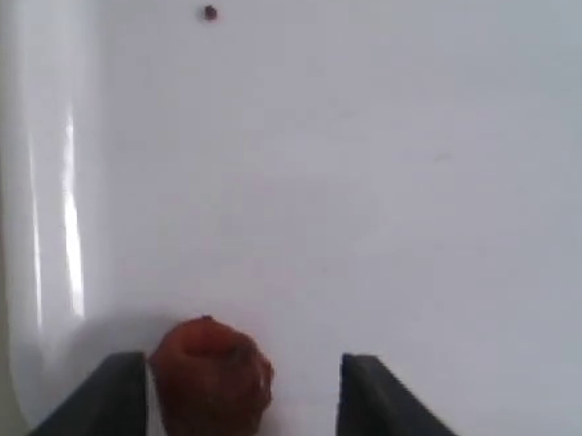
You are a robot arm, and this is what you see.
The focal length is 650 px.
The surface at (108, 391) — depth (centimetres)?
~9.6 centimetres
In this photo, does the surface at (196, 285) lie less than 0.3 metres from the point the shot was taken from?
yes
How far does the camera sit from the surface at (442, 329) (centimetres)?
~14.0 centimetres
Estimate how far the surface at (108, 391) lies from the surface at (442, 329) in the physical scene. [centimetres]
~7.4 centimetres
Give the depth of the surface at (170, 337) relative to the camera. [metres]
~0.131 metres
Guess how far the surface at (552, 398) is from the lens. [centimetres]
~14.0 centimetres
